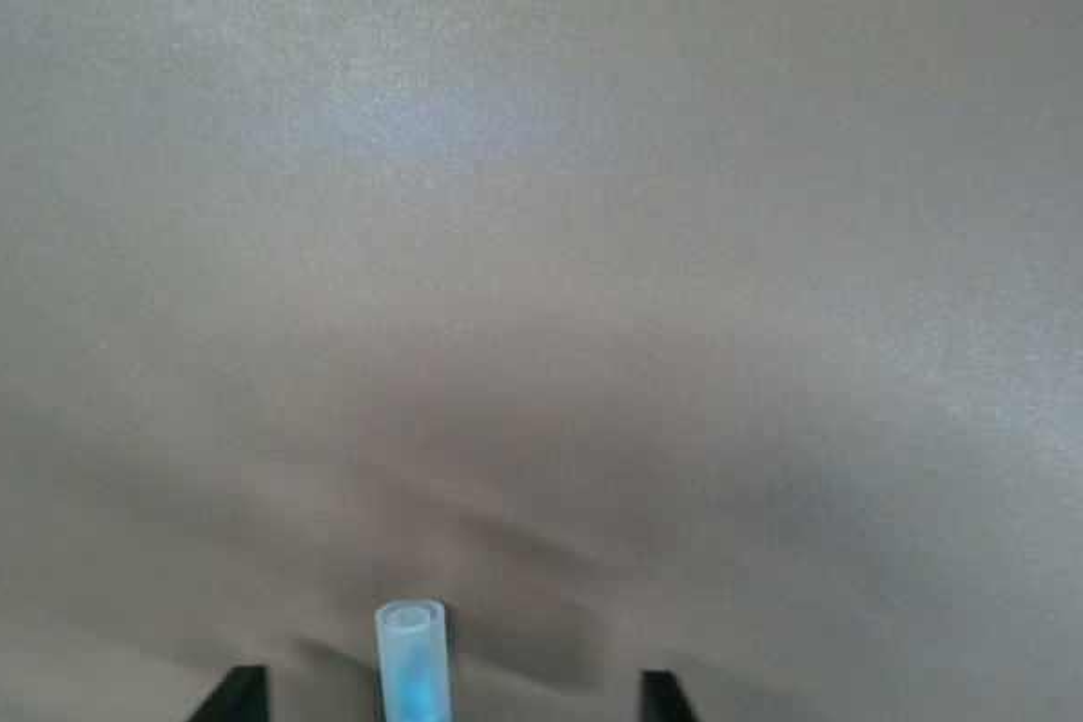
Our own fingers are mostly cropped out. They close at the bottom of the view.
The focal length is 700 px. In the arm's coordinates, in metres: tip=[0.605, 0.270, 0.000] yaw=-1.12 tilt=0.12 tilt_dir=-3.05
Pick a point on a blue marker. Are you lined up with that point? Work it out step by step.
Blue marker: pixel (416, 681)
Spot straight below the gripper: (461, 686)
Error right in the image ~ -0.009 m
Error up in the image ~ 0.006 m
Image right, in the arm's axes = (cos(yaw), sin(yaw)) = (cos(-1.12), sin(-1.12)) = (0.436, -0.900)
Image up, in the arm's axes = (-sin(yaw), cos(yaw)) = (0.900, 0.436)
Move = error right * image right + error up * image up = -0.009 * (0.436, -0.900) + 0.006 * (0.900, 0.436) = (0.001, 0.011) m
Goal = tip + move = (0.605, 0.270) + (0.001, 0.011) = (0.606, 0.281) m
Length of the move = sqrt(0.001**2 + 0.011**2) = 0.011 m
Lined up (within 0.02 m)? 0.011 < 0.02, so yes
